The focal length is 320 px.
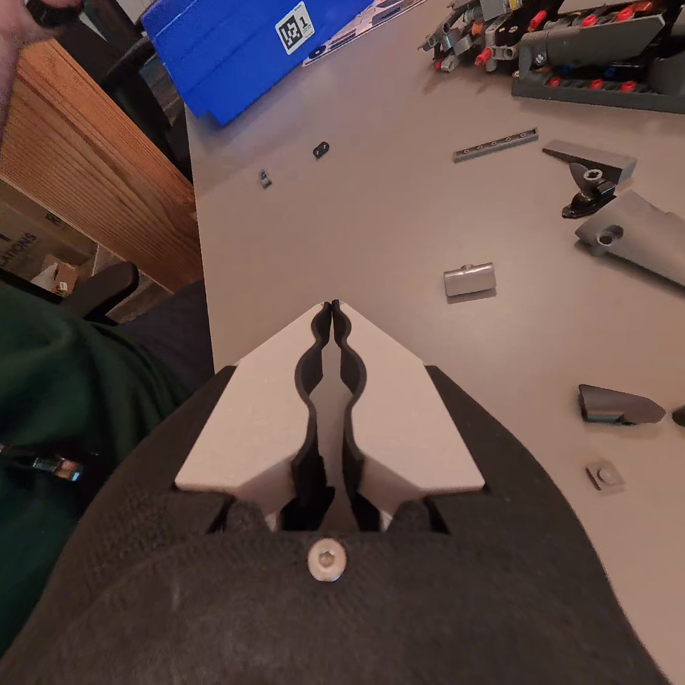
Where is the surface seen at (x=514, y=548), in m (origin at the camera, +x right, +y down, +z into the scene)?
(0.029, 0.035, 0.057)

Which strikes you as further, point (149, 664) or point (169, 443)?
point (169, 443)

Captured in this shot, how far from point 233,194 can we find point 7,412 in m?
0.25

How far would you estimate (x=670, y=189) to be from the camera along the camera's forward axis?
0.511ft

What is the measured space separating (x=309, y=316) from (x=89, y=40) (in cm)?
140.4

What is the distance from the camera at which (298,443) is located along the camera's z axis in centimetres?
7.2

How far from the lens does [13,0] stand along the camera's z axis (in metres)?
0.27

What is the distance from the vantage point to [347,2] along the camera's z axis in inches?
14.53

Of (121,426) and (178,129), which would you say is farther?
(178,129)

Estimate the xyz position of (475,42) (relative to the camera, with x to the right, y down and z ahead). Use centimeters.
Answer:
(9.9, -22.8, 24.5)

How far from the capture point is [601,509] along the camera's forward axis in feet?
0.39

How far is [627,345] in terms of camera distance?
13.7cm

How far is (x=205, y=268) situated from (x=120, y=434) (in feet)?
0.49

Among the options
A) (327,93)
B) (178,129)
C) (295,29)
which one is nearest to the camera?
(327,93)

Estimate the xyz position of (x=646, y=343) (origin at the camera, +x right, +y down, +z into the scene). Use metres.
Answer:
(0.120, 0.000, 0.134)

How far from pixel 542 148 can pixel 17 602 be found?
14.40 inches

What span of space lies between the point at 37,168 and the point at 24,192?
0.05 m

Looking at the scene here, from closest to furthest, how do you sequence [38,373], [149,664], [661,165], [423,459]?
[149,664], [423,459], [661,165], [38,373]

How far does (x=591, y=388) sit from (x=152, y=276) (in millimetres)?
789

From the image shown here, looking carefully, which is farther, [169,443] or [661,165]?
[661,165]

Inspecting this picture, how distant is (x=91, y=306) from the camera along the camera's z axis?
47.3 centimetres

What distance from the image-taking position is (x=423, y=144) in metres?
0.24

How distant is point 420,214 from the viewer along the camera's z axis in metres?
0.21
